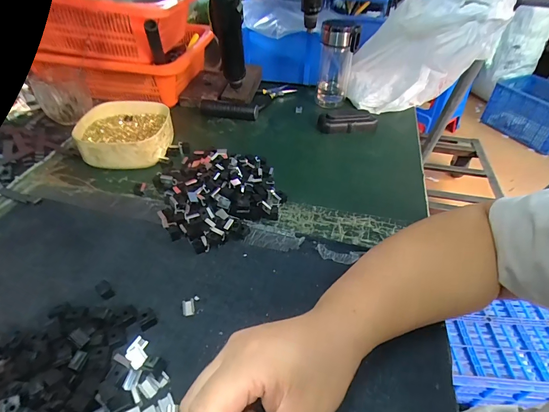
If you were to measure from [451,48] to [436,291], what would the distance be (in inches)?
21.37

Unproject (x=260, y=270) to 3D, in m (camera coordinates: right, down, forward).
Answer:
(-0.016, 0.075, 0.382)

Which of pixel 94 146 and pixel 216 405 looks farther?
pixel 94 146

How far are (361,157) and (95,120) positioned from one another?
0.475 metres

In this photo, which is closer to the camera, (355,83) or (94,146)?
(94,146)

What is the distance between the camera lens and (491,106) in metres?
2.176

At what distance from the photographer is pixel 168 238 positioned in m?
0.418

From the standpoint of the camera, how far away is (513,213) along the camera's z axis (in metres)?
0.313

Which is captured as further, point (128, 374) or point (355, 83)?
point (355, 83)

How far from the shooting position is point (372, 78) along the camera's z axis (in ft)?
2.295

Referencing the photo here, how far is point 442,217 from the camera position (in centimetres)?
34.3

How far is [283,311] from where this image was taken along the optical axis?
1.135 feet

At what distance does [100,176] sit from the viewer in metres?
0.518

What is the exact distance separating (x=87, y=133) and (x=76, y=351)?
38.1 cm

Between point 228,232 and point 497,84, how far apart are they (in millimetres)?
2481

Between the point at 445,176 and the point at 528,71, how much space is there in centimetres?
127.3

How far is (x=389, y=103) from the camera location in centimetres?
66.9

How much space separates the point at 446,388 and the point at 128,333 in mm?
298

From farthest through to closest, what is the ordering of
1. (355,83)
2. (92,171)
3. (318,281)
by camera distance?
(355,83)
(92,171)
(318,281)

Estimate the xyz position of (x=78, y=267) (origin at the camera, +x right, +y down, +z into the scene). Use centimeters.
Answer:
(-22.7, 7.1, 38.3)

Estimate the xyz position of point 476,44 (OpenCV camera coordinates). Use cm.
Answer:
(35.1, -28.1, 57.3)

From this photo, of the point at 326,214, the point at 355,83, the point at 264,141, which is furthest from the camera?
the point at 355,83

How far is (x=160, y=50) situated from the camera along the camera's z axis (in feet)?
1.892
